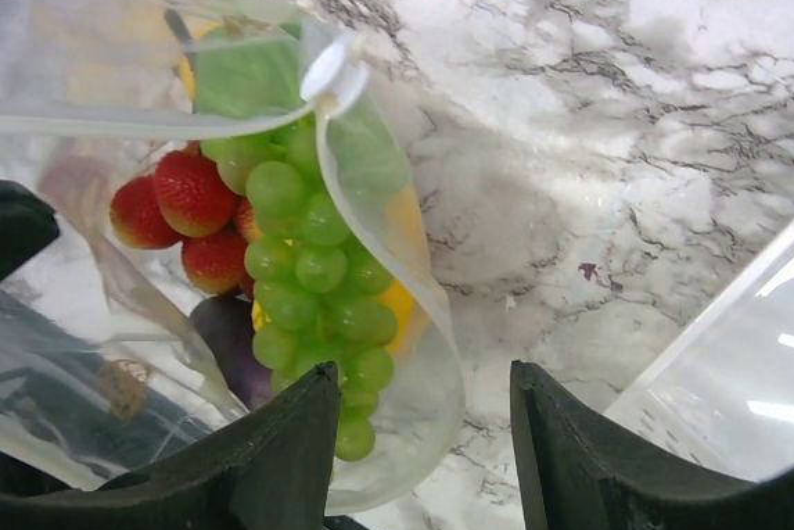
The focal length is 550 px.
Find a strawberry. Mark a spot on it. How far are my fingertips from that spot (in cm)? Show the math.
Where the fingertips would meet: at (426, 378), depth: about 14.9 cm
Strawberry: at (196, 201), depth: about 24.8 cm
Ahead = object depth - fingertip depth = 24.8 - 14.9 = 9.9 cm
Right of the fingertips: about -11.0 cm
Down from the fingertips: about -6.8 cm
Distance = sqrt(ahead^2 + right^2 + down^2) = sqrt(9.9^2 + (-11.0)^2 + (-6.8)^2) = 16.3 cm
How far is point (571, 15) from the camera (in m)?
0.28
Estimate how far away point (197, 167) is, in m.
0.25
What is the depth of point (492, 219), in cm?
30.5
